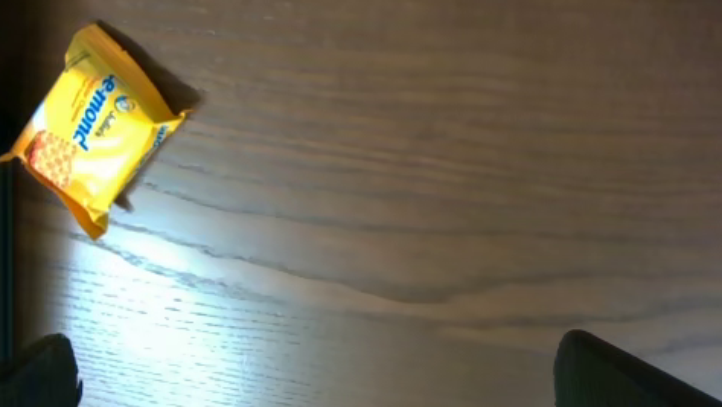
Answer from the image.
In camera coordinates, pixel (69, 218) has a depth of 24 centimetres.
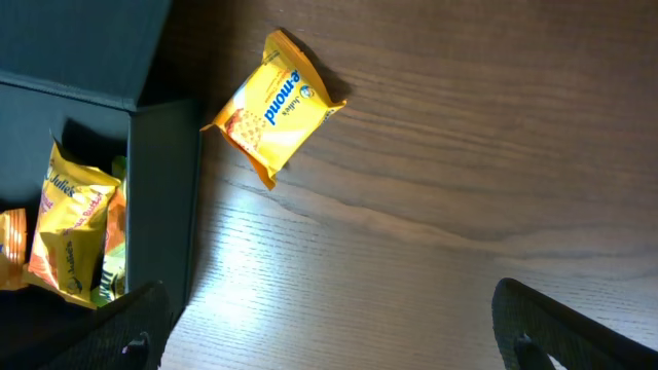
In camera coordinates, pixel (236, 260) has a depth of 26 centimetres.
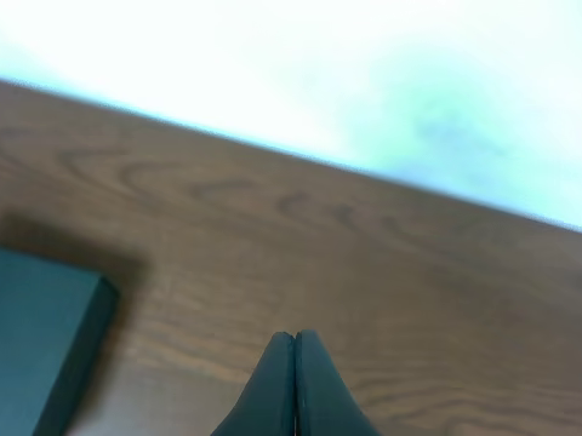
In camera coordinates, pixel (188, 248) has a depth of 56 centimetres.
